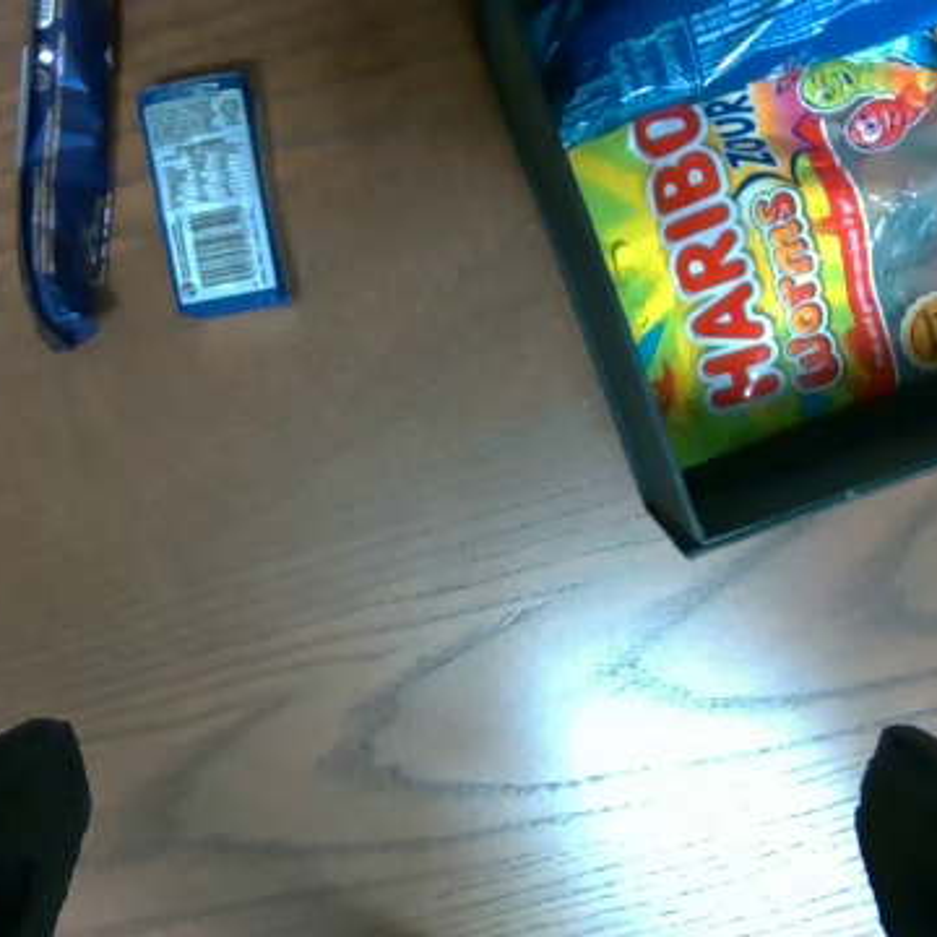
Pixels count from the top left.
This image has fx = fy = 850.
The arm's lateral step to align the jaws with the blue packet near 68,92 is 5.3 inches left.
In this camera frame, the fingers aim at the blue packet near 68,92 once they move up.
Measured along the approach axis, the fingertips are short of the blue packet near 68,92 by 9.5 inches.
